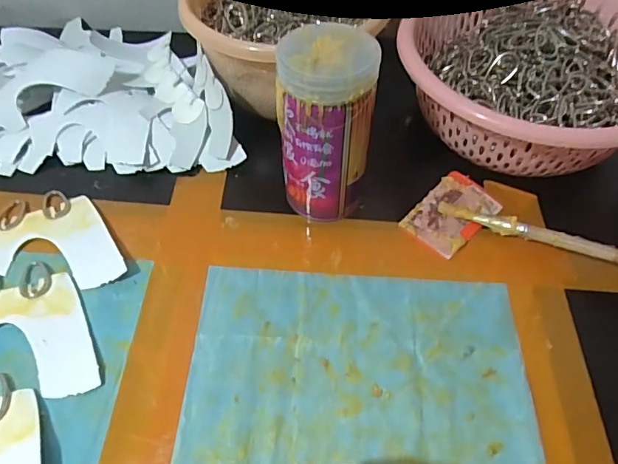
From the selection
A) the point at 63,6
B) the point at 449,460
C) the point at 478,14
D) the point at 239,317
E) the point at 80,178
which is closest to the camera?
the point at 449,460

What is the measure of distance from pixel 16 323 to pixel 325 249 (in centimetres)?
22.7

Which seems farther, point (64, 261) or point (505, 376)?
point (64, 261)

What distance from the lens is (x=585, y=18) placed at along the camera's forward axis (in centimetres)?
43.4

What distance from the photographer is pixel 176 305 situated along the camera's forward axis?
13.67 inches

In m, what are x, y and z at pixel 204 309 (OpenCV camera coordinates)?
(-0.076, 0.056, 0.346)

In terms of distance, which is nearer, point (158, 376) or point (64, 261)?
point (158, 376)

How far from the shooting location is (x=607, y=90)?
1.315 feet

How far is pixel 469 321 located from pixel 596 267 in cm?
10.9

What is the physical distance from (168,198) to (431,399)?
260mm

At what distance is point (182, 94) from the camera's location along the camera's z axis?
0.44 meters

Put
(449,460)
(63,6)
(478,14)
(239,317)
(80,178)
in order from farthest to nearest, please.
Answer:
1. (63,6)
2. (478,14)
3. (80,178)
4. (239,317)
5. (449,460)

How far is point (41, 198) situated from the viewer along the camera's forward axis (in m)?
0.40

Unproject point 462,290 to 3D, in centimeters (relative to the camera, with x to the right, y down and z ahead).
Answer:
(11.3, 4.3, 35.5)

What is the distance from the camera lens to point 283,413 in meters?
0.30

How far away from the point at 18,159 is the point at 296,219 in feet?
0.82

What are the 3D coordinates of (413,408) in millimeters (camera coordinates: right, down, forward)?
(66, 112, 305)

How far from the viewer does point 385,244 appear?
1.236 ft

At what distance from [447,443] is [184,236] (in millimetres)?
240

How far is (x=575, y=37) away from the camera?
0.42 m

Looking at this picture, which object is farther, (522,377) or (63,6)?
(63,6)

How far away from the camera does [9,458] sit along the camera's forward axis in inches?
11.04

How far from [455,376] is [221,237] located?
200 millimetres
